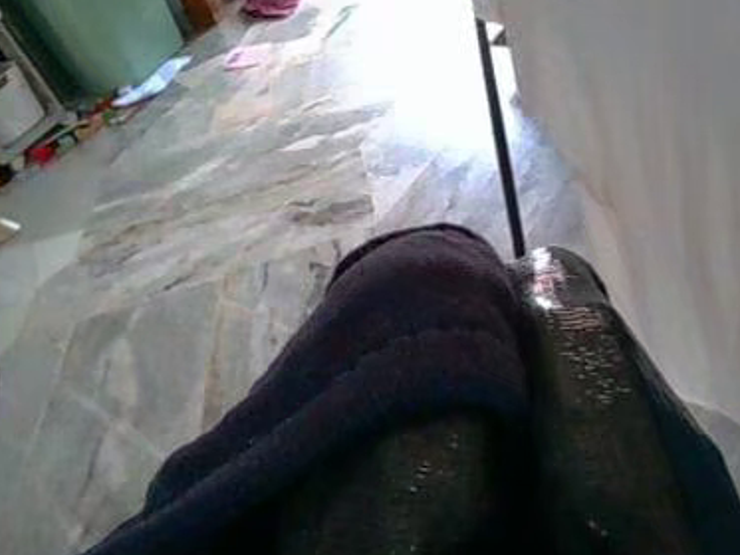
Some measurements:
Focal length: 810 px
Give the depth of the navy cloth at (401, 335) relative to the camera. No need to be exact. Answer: ~7 centimetres
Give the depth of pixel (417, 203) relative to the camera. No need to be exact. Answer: ~155 centimetres
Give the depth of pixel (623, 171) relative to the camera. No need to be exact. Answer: ~71 centimetres
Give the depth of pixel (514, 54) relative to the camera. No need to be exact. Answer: ~70 centimetres
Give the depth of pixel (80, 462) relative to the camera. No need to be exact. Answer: ~135 centimetres
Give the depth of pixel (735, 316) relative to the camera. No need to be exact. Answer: ~68 centimetres
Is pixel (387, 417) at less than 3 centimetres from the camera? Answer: No
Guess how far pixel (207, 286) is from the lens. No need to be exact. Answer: ~157 centimetres
